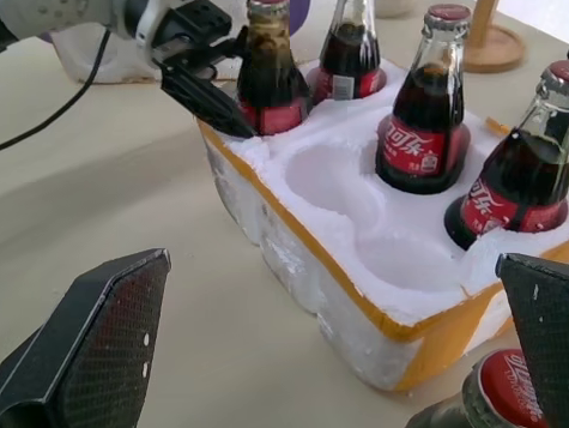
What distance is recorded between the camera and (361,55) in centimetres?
37.9

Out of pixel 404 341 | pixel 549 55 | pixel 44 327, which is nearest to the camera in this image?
pixel 44 327

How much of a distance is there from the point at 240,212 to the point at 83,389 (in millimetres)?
329

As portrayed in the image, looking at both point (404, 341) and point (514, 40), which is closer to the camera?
point (404, 341)

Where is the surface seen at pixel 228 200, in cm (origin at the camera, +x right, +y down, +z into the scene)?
(-4.8, -1.1, 40.4)

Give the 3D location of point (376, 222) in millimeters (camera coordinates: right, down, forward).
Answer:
(63, 6, 325)

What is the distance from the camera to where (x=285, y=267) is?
0.341 metres

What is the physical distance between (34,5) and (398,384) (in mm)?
342

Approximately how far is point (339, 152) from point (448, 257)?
109mm

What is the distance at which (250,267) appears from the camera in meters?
0.385

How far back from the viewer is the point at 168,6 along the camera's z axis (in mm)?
326

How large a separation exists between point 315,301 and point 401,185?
4.14 inches

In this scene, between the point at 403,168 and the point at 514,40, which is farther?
the point at 514,40

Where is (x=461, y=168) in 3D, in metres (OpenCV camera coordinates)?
(0.126, -0.032, 0.344)

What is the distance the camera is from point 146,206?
1.430 ft

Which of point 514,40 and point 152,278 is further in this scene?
point 514,40

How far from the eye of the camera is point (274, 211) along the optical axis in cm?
30.7

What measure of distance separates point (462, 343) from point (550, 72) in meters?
0.160

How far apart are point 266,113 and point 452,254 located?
16.2 centimetres

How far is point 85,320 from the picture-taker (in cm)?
6.5

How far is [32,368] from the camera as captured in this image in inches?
2.28

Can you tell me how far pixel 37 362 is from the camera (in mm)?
59

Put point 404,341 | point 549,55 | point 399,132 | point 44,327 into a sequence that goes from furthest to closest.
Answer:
1. point 549,55
2. point 399,132
3. point 404,341
4. point 44,327
